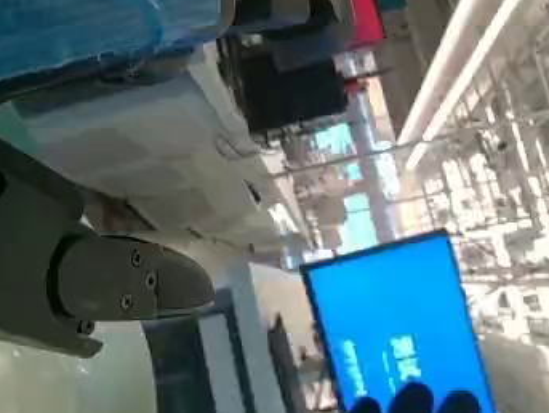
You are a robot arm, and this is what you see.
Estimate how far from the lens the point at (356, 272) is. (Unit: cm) Approx. 151.6 cm.
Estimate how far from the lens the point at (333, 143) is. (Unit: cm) Approx. 577.2 cm.
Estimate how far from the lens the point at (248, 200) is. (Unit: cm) Approx. 389.0 cm.
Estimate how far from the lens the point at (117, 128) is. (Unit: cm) Approx. 200.0 cm.
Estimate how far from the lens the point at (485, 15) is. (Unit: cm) Approx. 480.1 cm.
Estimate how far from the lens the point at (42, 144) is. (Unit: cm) Approx. 201.2 cm.
